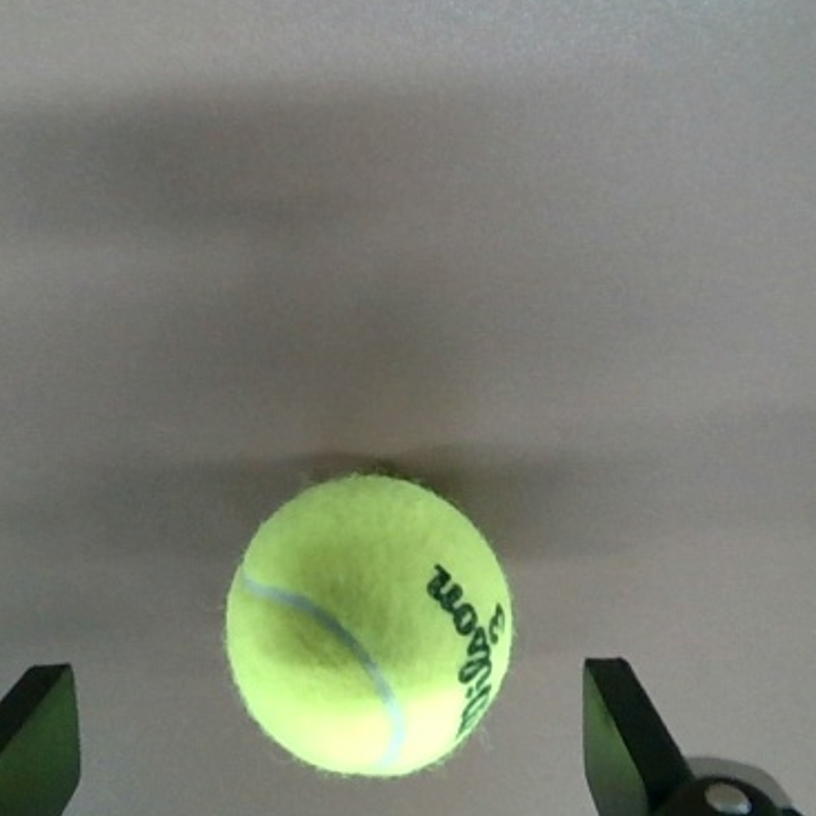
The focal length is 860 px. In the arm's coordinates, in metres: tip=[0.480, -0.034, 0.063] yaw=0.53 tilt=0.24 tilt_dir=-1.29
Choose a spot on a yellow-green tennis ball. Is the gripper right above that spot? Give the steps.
Yellow-green tennis ball: pixel (370, 594)
Spot straight below the gripper: (340, 619)
Error right in the picture ≈ 0.006 m
Error up in the picture ≈ 0.005 m
Picture right, in the arm's axes = (cos(yaw), sin(yaw)) = (cos(0.53), sin(0.53)) = (0.863, 0.506)
Picture up, in the arm's axes = (-sin(yaw), cos(yaw)) = (-0.506, 0.863)
Move = error right × picture right + error up × picture up = 0.006 × (0.863, 0.506) + 0.005 × (-0.506, 0.863) = (0.003, 0.007) m
New position = tip + move = (0.480, -0.034) + (0.003, 0.007) = (0.483, -0.027) m
Distance to move = √(0.003² + 0.007²) = 0.008 m
Lined up (within 0.02 m)? 0.008 < 0.02, so yes
